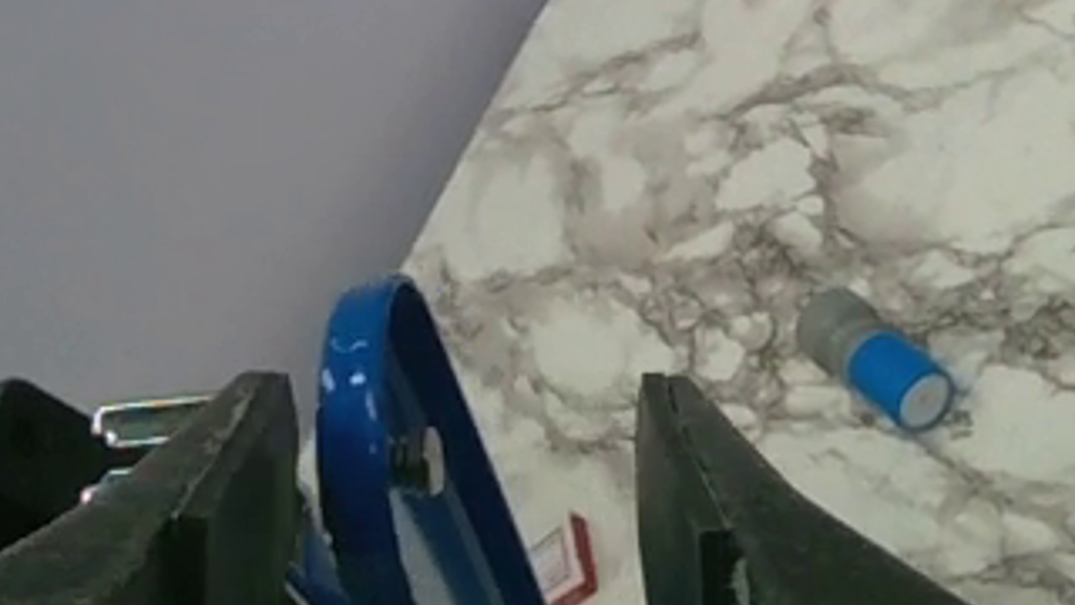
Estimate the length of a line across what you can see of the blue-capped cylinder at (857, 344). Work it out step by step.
True span ~ 6.7 cm
Endpoints: (807, 306), (944, 409)
Span in the image = sqrt((944 - 807)**2 + (409 - 306)**2) = 171 px
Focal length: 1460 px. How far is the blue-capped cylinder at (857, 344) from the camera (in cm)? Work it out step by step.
Depth = focal length * true span / span in the image = 1460 * 6.7 / 171 = 57.2 cm
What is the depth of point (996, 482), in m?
0.52
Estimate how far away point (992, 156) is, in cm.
59.9
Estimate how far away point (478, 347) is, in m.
0.79
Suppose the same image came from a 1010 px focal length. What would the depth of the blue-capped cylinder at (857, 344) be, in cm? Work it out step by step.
Depth = focal length * true span / span in the image = 1010 * 6.7 / 171 = 39.6 cm
